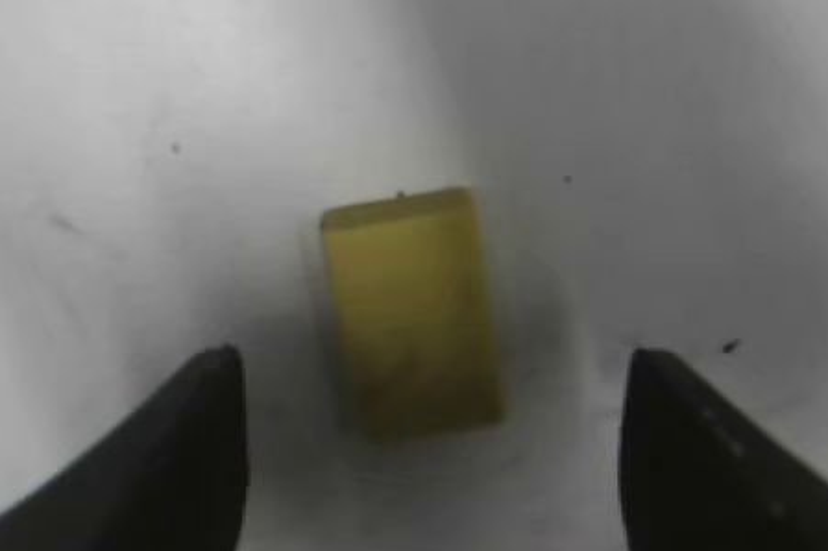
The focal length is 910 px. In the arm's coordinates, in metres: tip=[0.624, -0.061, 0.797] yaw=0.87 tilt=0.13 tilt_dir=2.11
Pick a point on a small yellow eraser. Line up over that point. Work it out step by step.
Small yellow eraser: at (409, 309)
Where the gripper would land: (424, 359)
Offset right in the image ≈ -0.002 m
Offset up in the image ≈ 0.007 m
Image right, in the arm's axes = (cos(yaw), sin(yaw)) = (cos(0.87), sin(0.87)) = (0.645, 0.764)
Image up, in the arm's axes = (-sin(yaw), cos(yaw)) = (-0.764, 0.645)
Move = offset right × image right + offset up × image up = -0.002 × (0.645, 0.764) + 0.007 × (-0.764, 0.645) = (-0.007, 0.003) m
Goal = tip + move = (0.624, -0.061) + (-0.007, 0.003) = (0.617, -0.058) m
Distance to move = √((-0.007)² + 0.003²) = 0.008 m
Lined up before moving (within 0.02 m)? 0.008 < 0.02, so yes
